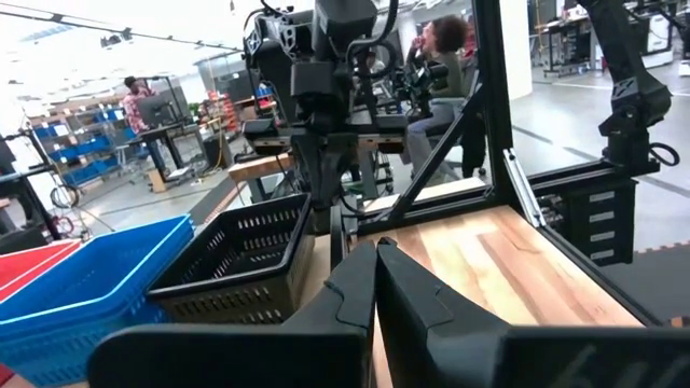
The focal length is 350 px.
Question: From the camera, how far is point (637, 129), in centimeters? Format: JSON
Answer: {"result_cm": 62.3}

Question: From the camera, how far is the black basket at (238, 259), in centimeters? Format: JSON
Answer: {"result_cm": 38.0}

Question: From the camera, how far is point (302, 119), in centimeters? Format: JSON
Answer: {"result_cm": 36.3}

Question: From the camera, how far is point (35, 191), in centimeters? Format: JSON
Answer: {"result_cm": 309.3}

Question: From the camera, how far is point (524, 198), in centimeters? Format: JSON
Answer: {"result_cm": 60.7}

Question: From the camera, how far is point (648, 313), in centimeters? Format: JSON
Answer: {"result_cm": 37.4}

